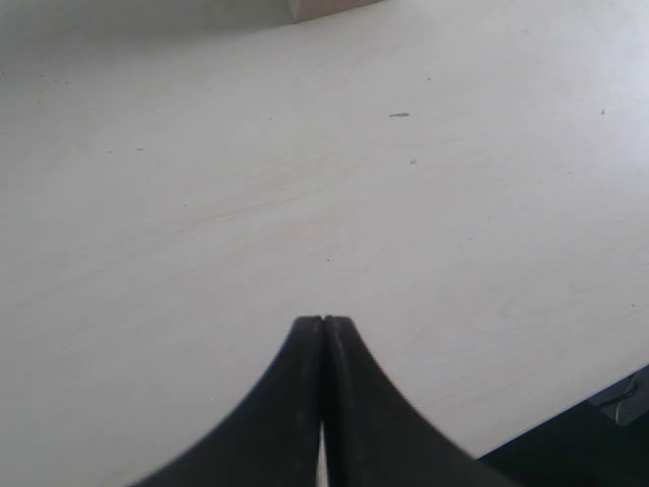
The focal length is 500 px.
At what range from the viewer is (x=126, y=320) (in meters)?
0.284

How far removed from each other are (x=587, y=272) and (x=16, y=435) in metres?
0.355

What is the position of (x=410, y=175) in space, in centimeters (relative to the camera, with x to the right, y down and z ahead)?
(5.7, -3.0, 32.5)

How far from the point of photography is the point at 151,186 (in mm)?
296

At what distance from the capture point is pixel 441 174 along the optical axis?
1.077ft

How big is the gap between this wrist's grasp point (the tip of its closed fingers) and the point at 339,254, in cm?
19.0

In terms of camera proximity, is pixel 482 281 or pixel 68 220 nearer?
pixel 68 220

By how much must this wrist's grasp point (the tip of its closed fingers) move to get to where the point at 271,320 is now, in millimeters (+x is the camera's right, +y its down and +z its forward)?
(-32, 27, 177)

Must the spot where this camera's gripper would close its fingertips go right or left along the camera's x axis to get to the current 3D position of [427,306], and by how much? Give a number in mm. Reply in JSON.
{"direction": "right", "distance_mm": 64}

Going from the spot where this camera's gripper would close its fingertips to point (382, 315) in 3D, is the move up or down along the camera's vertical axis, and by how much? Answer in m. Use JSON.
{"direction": "down", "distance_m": 0.026}

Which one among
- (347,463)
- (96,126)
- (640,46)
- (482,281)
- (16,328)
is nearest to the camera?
(347,463)

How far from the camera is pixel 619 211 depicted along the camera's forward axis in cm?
34.6

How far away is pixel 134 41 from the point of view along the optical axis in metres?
0.307

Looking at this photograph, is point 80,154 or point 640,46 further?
point 640,46

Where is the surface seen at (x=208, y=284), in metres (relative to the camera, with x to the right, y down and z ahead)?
(-0.067, 0.037, 0.294)

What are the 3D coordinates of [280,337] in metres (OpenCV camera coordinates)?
(-0.025, 0.069, 0.296)

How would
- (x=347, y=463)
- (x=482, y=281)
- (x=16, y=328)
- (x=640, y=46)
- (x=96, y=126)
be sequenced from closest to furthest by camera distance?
(x=347, y=463)
(x=16, y=328)
(x=96, y=126)
(x=482, y=281)
(x=640, y=46)

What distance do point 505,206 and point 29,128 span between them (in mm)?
296

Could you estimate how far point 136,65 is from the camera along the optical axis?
12.01 inches

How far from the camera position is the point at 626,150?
354 mm

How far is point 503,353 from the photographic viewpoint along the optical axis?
0.318 metres

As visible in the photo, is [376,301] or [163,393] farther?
[376,301]

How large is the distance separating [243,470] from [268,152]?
26.2 centimetres

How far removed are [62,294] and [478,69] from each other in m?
0.297

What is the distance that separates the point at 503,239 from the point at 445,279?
49mm

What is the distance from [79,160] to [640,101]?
379 mm

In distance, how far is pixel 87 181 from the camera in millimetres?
291
